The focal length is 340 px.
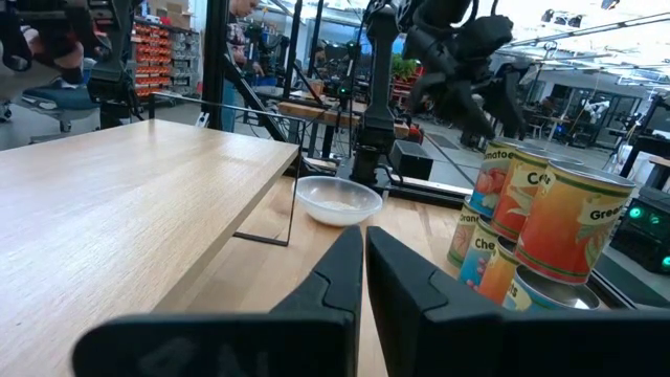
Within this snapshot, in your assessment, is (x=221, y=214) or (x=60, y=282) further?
(x=221, y=214)

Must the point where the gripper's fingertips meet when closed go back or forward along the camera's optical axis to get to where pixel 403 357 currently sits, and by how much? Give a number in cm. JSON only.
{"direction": "back", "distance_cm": 4.0}

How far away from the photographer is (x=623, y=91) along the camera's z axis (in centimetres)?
466.5

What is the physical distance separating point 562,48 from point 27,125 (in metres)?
6.275

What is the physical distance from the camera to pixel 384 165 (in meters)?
0.792

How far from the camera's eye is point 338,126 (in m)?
1.978

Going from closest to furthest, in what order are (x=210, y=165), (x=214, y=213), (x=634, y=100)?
1. (x=214, y=213)
2. (x=210, y=165)
3. (x=634, y=100)

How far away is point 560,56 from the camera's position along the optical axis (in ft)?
15.983

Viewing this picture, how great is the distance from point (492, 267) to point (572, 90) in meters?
5.761

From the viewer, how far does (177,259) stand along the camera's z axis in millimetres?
158

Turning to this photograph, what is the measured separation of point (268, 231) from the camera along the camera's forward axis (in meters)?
0.513

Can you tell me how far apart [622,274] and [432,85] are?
3.386 metres

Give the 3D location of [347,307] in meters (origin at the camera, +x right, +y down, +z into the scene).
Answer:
(0.002, 0.021, 0.059)

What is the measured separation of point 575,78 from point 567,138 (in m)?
0.867

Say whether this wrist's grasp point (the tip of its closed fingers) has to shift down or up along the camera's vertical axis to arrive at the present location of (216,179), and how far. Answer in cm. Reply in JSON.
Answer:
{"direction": "up", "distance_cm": 2.5}

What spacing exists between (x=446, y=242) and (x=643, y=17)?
235.02 inches

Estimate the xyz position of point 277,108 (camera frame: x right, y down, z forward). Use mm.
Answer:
(-322, -454, 1947)

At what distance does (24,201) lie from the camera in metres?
0.184

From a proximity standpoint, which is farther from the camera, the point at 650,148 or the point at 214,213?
the point at 650,148

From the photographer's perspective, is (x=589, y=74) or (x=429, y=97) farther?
(x=589, y=74)

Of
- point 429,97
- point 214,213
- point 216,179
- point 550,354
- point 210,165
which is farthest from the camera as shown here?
point 429,97

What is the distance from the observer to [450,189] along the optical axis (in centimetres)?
85.6

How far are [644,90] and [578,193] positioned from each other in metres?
6.006

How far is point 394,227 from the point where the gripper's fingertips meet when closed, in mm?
512

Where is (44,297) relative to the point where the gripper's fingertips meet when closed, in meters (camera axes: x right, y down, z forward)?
(-0.115, 0.021, 0.012)

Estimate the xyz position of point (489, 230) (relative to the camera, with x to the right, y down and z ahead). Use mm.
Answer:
(195, 54, 426)

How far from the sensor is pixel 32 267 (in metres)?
0.136
